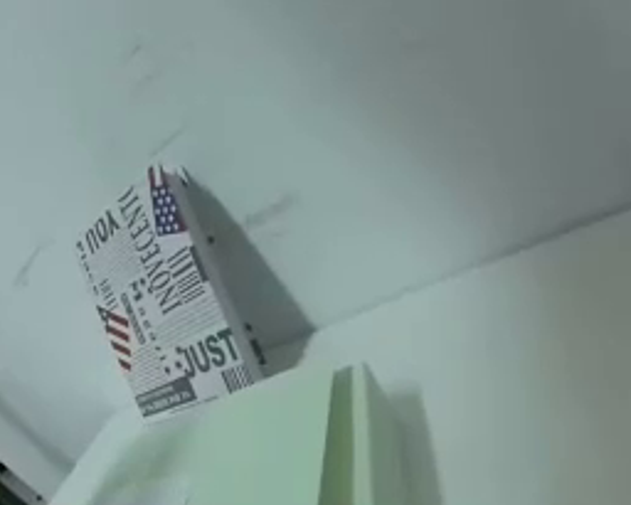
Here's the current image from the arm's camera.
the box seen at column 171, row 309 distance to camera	0.344 m.
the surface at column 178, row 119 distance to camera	0.360 m.
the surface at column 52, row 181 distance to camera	0.411 m.
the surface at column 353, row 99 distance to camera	0.328 m.
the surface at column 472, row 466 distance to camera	0.182 m.
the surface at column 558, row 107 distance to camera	0.294 m.
